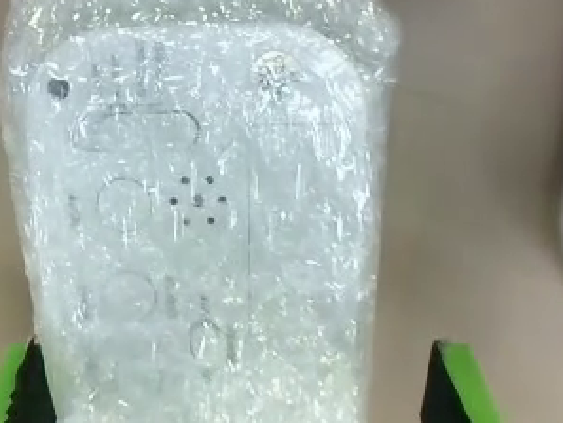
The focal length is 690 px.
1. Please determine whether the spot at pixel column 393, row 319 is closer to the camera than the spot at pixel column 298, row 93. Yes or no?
no
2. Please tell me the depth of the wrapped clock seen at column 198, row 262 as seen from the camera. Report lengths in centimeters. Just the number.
14.0
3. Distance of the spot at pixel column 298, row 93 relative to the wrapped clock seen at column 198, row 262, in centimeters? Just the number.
4.0
